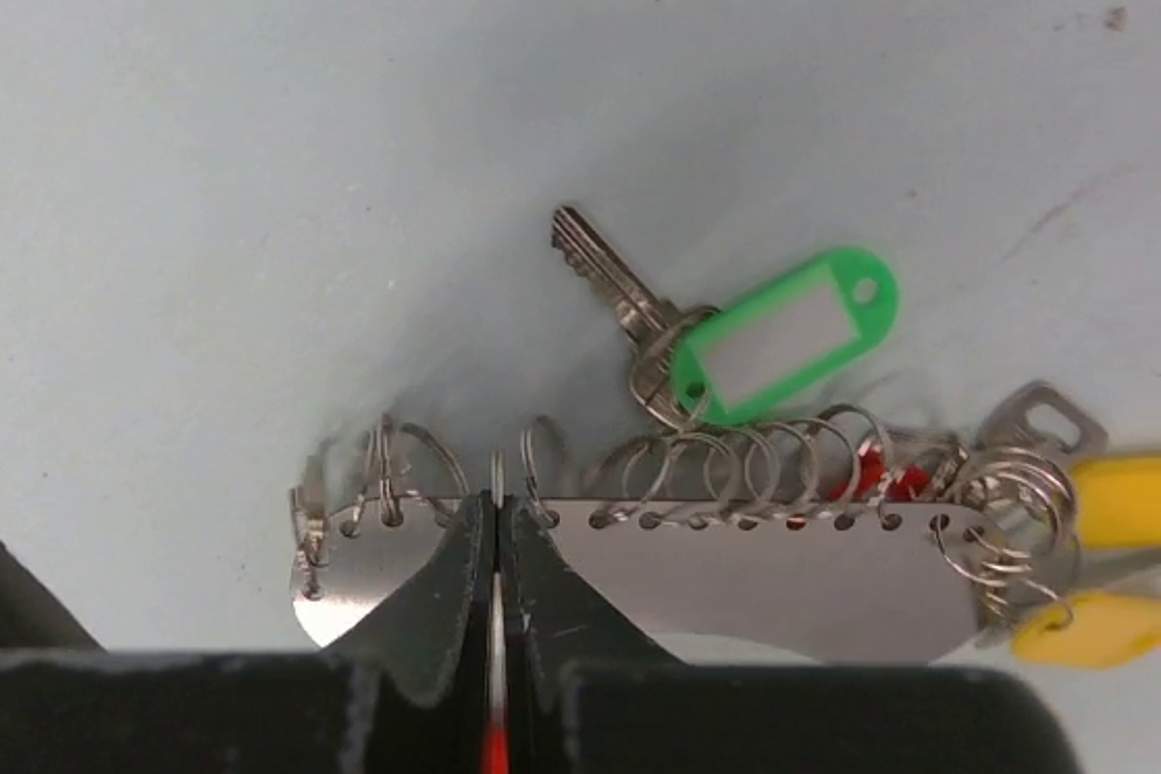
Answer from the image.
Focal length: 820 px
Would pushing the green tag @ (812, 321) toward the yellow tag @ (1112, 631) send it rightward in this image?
Yes.

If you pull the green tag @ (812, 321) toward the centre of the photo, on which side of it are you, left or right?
Left.

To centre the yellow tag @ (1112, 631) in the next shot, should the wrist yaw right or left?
Right.

